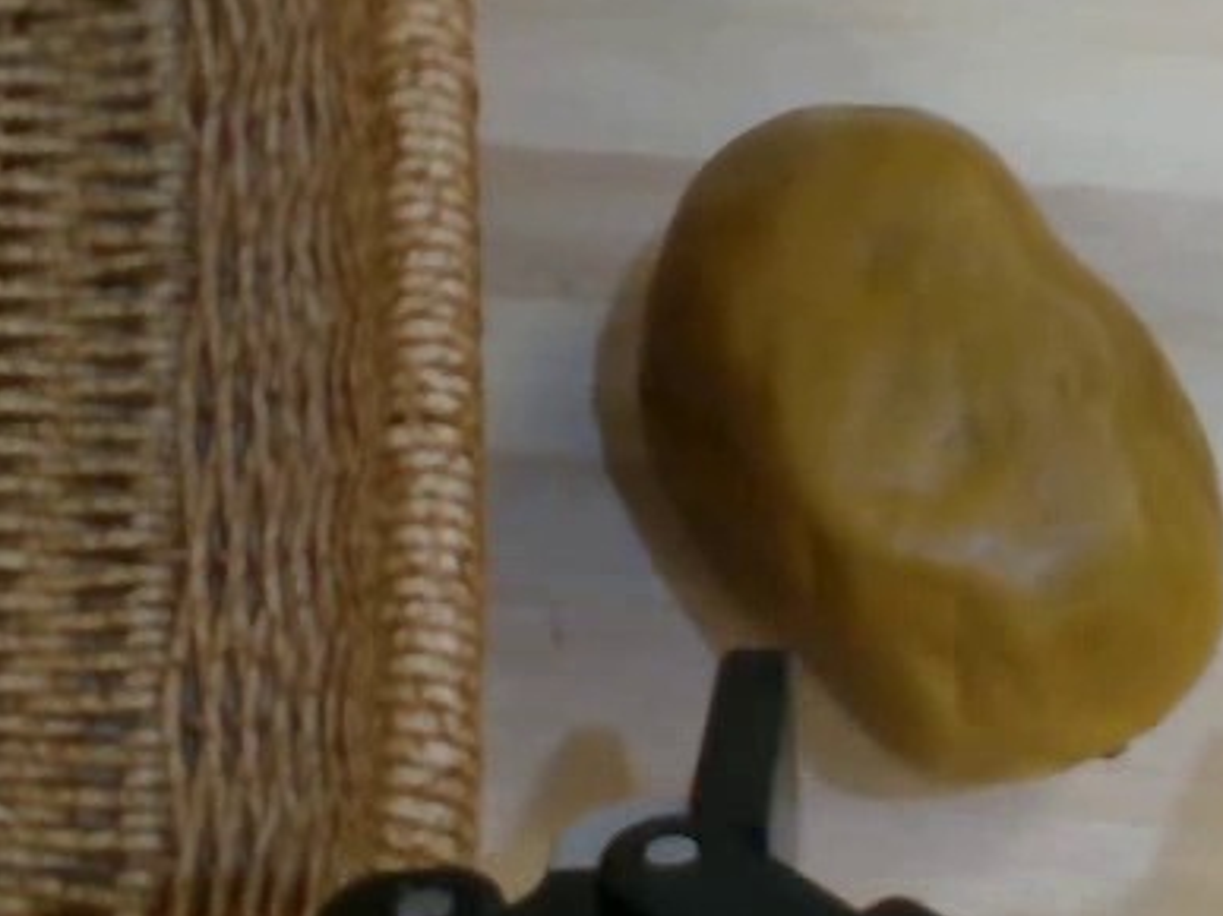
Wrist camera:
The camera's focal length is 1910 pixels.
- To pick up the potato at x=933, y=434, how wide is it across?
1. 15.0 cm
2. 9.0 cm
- 2
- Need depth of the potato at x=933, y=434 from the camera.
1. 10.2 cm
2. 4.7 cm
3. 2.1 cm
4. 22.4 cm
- 4
